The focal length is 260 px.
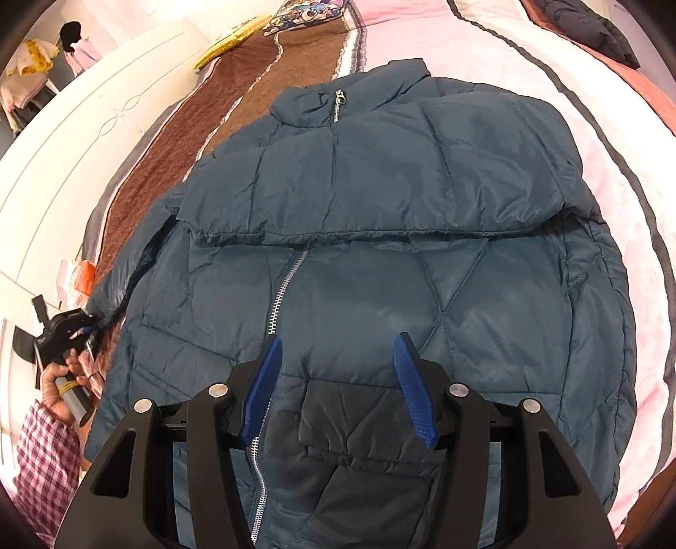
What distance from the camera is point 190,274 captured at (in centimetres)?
24.1

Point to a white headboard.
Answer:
(85, 139)

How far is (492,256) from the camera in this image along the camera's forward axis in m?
0.142

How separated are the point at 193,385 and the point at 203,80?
1.157m

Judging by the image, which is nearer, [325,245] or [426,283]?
[426,283]

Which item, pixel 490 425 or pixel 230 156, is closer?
pixel 490 425

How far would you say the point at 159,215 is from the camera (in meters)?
0.307

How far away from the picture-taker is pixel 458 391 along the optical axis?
0.071 metres

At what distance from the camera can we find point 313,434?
137mm

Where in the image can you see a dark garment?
(592, 30)

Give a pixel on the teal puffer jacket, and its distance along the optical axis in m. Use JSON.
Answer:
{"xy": [380, 262], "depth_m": 0.174}

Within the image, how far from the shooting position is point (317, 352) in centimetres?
16.3

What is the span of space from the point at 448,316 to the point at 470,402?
0.255 feet

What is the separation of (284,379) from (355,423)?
0.057 meters

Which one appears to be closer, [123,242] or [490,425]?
[490,425]

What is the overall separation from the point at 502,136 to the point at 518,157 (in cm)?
2.3

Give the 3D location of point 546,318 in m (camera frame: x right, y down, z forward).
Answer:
(0.122, 0.024, 0.114)

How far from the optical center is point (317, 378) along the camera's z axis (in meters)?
0.154

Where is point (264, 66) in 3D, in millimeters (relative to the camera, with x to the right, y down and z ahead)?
(-260, -761, 685)

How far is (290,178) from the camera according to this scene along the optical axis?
0.213 m
